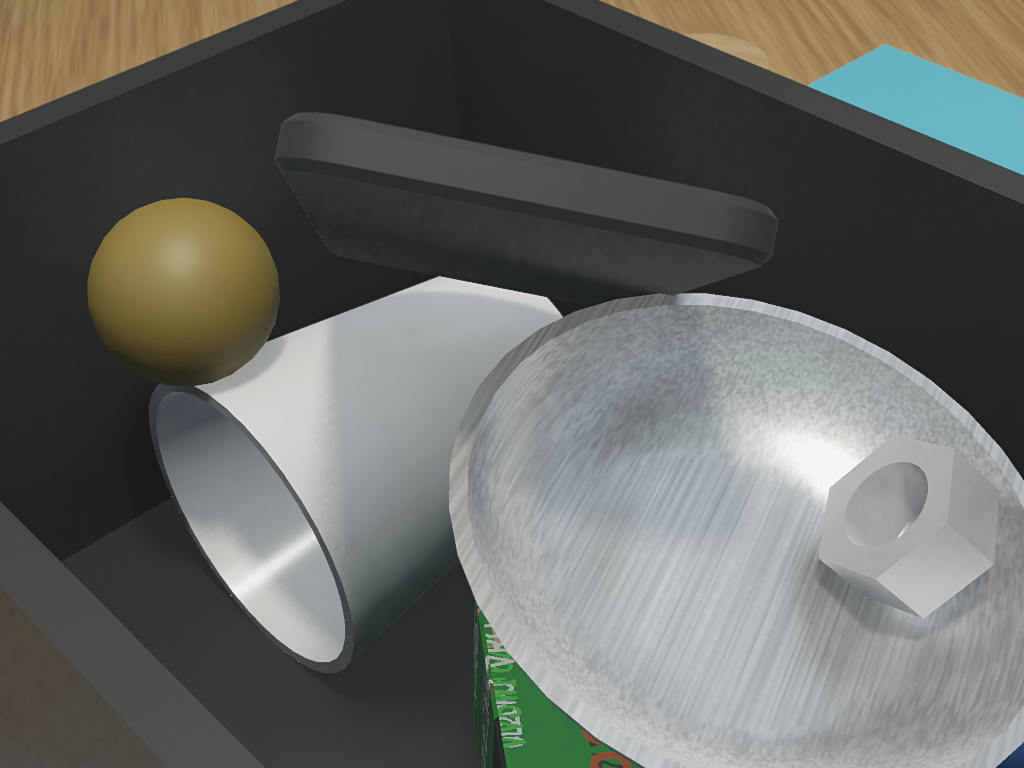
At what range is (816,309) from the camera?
0.35 meters

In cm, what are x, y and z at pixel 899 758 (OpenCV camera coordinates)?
(6.0, 5.8, 23.6)

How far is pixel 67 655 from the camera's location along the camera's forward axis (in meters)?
0.21

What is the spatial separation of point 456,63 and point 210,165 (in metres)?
0.08

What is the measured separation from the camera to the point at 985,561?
0.25m

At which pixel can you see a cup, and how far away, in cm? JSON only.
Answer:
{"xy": [341, 459], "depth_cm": 32.0}

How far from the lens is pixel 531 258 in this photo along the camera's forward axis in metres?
0.26

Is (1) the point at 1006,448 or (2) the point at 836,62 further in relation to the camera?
(2) the point at 836,62

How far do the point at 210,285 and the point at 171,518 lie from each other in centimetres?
11.8

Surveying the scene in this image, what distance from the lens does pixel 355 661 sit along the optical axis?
1.194 ft

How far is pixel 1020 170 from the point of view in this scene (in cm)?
43.8

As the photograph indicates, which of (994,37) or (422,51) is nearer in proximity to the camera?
(422,51)

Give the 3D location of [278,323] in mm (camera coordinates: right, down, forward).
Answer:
(-63, -16, 410)

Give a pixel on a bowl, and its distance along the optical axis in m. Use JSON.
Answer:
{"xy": [707, 542], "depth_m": 0.268}

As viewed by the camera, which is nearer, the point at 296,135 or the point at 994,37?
the point at 296,135

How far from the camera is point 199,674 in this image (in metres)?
0.36

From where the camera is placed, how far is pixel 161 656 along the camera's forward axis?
14.48 inches

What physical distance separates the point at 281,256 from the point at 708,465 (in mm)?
161

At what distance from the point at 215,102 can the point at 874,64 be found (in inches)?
9.06
